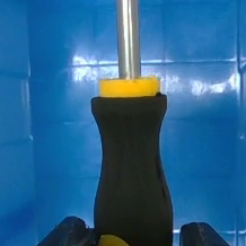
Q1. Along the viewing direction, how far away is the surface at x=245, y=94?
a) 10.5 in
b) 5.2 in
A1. a) 10.5 in

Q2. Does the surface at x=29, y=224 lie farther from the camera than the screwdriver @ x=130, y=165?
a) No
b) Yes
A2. b) Yes

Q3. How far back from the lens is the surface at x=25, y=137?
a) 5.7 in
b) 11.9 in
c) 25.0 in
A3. b) 11.9 in

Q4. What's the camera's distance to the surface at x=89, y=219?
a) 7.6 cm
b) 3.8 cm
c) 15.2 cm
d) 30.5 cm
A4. d) 30.5 cm

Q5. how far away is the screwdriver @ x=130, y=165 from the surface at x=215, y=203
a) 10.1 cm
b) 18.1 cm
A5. b) 18.1 cm

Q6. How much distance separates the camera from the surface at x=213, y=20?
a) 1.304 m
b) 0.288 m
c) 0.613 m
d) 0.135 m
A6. b) 0.288 m

